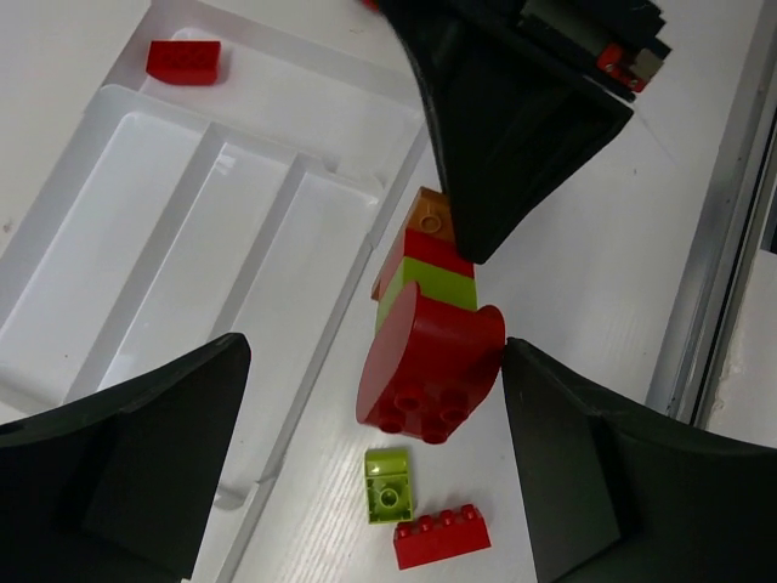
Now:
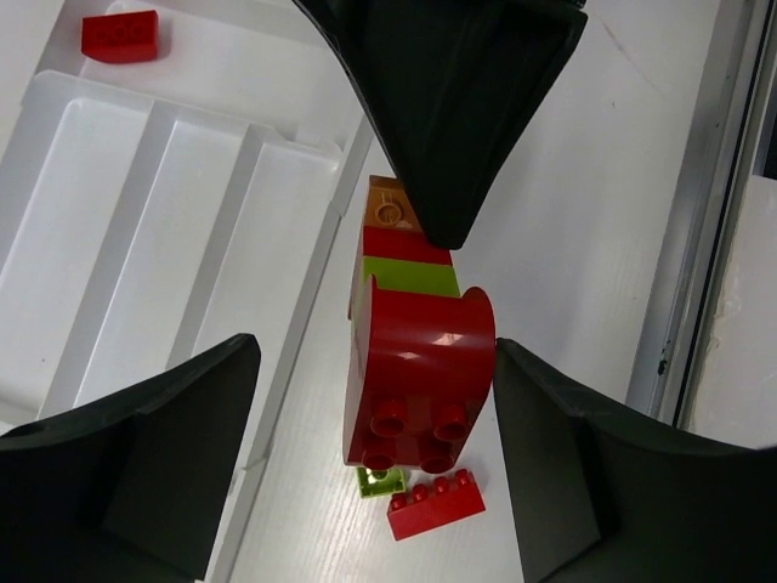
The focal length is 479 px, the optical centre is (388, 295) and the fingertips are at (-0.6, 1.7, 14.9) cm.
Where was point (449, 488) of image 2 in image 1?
[456, 521]
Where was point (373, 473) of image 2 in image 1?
[382, 497]
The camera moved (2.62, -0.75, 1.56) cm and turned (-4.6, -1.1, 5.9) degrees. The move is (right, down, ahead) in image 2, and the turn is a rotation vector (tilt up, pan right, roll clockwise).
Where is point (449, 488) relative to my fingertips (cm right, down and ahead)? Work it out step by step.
Match in image 1: (456, 521)
Lens distortion: small
With the camera's turn undone = (456, 521) rotated by (4.6, 1.1, -5.9) degrees = (483, 468)
Disparity in x = 483 − 449 = 34 px
Pixels from centre = 483 − 388 = 95 px
Depth = (focal length × move right − pixels from centre × move ahead) / disparity = (479 × 2.62 − 95 × 1.56) / 34 = (1254.98 − 148.2) / 34 = 1106.78 / 34 = 32.6 cm
Right of the camera = (x − centre x) × depth / focal length = (449 − 388) × 32.6 / 479 = 4.2 cm
Down from the camera = (y − centre y) × depth / focal length = (488 − 295) × 32.6 / 479 = 13.1 cm
From the fingertips = (right, down, depth) − fingertips = (4.2, 13.1, 32.6) − (-0.6, 1.7, 14.9) = (4.8, 11.4, 17.7) cm
If I closed now, would that point be between the fingertips? no
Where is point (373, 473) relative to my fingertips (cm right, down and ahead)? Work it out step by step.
Match in image 1: (382, 497)
Lens distortion: small
With the camera's turn undone = (382, 497) rotated by (4.6, 1.1, -5.9) degrees = (409, 452)
Disparity in x = 409 − 373 = 36 px
Pixels from centre = 409 − 388 = 21 px
Depth = (focal length × move right − pixels from centre × move ahead) / disparity = (479 × 2.62 − 21 × 1.56) / 36 = (1254.98 − 32.76) / 36 = 1222.22 / 36 = 34.0 cm
Right of the camera = (x − centre x) × depth / focal length = (373 − 388) × 34.0 / 479 = -1.1 cm
Down from the camera = (y − centre y) × depth / focal length = (473 − 295) × 34.0 / 479 = 12.6 cm
From the fingertips = (right, down, depth) − fingertips = (-1.1, 12.6, 34.0) − (-0.6, 1.7, 14.9) = (-0.5, 10.9, 19.1) cm
If I closed now, would that point be between the fingertips? no
